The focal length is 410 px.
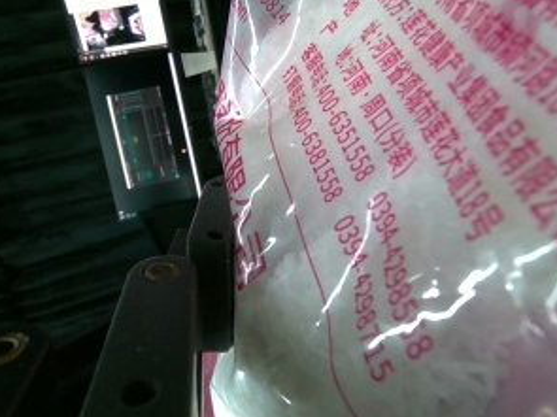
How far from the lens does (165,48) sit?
153.5cm

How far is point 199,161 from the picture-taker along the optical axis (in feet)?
5.371

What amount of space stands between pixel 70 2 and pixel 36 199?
0.999 metres

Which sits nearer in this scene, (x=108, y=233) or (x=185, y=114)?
(x=185, y=114)

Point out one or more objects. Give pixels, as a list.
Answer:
- bag (437, 199)

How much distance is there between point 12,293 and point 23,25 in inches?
52.35

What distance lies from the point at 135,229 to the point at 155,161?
61.3cm

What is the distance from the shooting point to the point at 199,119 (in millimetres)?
1591

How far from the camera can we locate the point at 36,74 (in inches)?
74.75

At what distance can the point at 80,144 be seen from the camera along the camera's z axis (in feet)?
6.499

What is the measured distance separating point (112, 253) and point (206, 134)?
0.933 meters

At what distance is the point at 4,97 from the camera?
190.3 centimetres

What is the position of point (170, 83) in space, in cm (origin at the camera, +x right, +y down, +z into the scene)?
(-41.3, -47.8, 156.1)

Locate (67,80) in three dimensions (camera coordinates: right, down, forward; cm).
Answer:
(-100.6, -61.1, 191.6)

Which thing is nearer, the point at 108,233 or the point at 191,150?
the point at 191,150

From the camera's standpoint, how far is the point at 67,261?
6.867 ft

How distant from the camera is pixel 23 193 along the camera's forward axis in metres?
1.999
